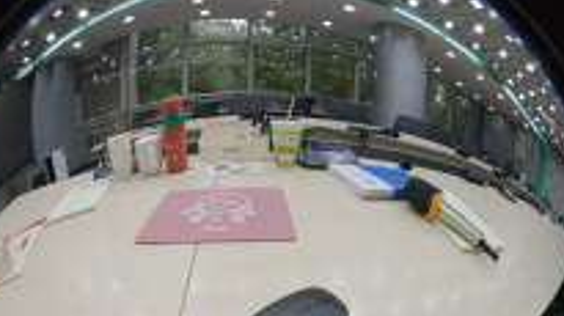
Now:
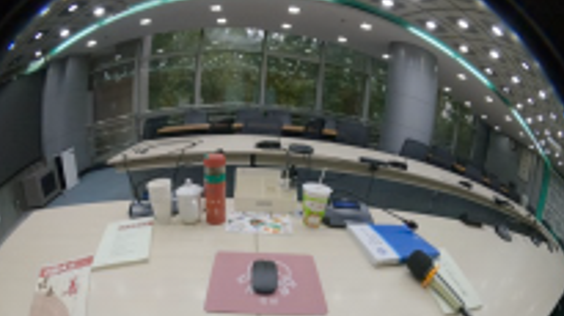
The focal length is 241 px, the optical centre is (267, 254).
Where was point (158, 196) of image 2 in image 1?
[116, 148]
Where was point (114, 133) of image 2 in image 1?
[103, 130]
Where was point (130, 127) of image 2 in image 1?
[119, 124]
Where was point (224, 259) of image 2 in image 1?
[173, 197]
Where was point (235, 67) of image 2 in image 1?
[223, 61]
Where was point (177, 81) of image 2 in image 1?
[166, 78]
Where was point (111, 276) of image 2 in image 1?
[58, 227]
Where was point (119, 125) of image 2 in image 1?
[109, 122]
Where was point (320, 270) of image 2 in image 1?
[290, 200]
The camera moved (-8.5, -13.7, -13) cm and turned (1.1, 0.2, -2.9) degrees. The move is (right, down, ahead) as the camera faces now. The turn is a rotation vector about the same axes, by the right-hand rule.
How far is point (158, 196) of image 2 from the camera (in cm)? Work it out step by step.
In image 1: (116, 148)
Lens distortion: too large to triangulate
Depth by eye ~ 68.6 cm
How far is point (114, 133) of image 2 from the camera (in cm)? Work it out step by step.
In image 1: (103, 130)
Lens distortion: too large to triangulate
Depth by eye ~ 386.9 cm
